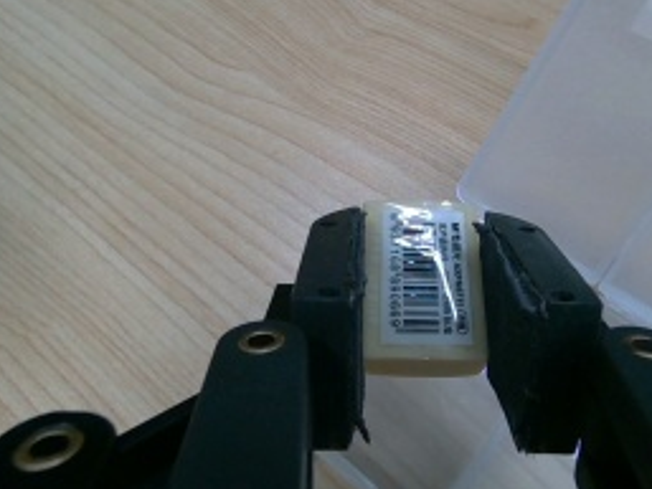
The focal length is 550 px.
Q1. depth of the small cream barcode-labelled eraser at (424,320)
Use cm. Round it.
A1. 9 centimeters

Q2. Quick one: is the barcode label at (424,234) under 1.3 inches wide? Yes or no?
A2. Yes

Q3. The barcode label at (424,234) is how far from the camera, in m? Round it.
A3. 0.10 meters

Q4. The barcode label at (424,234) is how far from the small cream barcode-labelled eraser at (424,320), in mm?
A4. 18 millimeters

